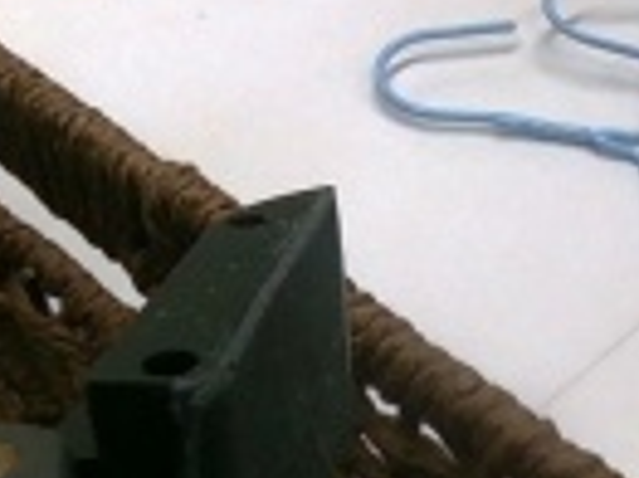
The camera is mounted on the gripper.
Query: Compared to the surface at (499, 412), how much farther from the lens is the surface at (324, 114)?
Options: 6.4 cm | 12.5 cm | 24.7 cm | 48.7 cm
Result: 24.7 cm
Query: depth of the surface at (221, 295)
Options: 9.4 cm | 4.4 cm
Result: 9.4 cm
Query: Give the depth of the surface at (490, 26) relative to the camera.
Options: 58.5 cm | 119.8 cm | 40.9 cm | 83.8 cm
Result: 40.9 cm
